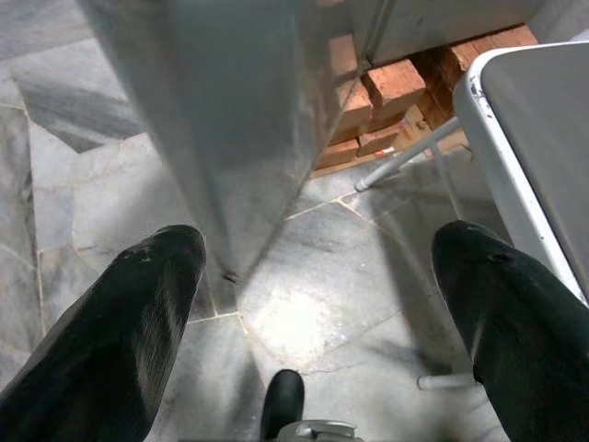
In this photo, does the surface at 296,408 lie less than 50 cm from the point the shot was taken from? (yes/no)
no
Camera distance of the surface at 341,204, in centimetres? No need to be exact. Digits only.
78
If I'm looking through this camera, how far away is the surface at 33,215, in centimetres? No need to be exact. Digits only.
74
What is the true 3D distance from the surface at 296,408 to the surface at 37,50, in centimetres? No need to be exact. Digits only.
98
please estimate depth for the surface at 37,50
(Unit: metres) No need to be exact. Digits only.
0.88
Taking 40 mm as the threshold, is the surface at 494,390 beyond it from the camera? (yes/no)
yes
